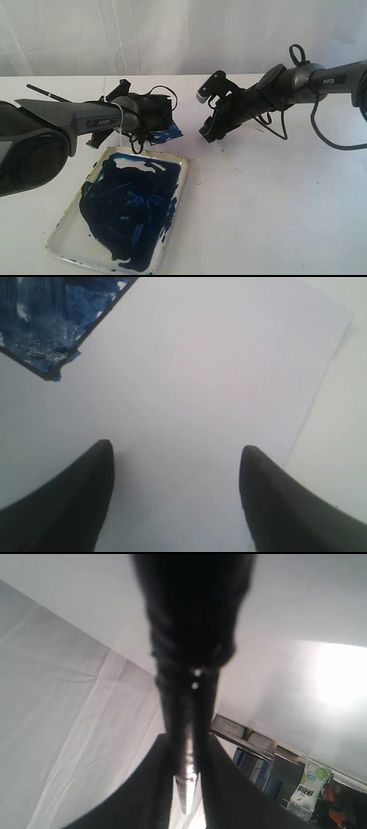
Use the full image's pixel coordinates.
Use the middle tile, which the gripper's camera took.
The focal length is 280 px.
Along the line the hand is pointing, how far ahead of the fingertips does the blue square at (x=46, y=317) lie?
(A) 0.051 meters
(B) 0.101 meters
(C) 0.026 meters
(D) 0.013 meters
A
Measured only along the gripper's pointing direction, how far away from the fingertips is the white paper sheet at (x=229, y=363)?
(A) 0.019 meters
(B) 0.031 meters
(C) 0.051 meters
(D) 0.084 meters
C
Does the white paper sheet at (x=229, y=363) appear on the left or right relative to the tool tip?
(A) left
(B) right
B
